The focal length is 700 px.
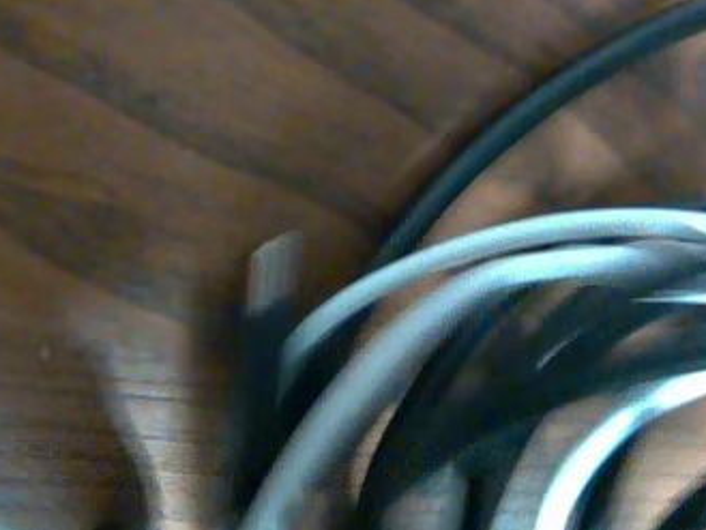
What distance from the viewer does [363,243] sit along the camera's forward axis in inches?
3.64

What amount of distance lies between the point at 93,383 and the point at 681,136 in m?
0.09

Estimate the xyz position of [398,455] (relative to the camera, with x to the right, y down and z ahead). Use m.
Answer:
(0.006, 0.028, 0.102)

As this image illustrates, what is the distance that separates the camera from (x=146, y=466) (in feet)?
0.29

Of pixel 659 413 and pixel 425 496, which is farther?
pixel 659 413

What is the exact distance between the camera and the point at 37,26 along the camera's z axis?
0.06 m

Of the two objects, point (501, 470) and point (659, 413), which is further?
point (659, 413)

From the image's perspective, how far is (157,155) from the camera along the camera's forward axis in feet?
0.24

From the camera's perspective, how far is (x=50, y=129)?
6.6 centimetres

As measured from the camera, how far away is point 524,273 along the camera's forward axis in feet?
0.33

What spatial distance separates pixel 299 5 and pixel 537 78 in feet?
0.12

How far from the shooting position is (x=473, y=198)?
0.326 ft

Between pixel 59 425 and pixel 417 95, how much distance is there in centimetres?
5.9

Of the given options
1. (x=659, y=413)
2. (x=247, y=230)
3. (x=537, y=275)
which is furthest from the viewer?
(x=659, y=413)

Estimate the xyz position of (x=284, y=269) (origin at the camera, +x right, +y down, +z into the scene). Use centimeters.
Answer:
(-0.9, 0.1, 8.8)

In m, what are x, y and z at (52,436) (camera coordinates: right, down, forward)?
(-0.037, 0.021, 0.079)

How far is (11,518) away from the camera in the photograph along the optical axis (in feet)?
0.26

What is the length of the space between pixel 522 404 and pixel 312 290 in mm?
37

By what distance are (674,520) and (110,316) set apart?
127mm

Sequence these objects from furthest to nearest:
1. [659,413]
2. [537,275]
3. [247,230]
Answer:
[659,413]
[537,275]
[247,230]

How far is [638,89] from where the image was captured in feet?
0.35

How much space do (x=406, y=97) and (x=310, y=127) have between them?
0.043 ft
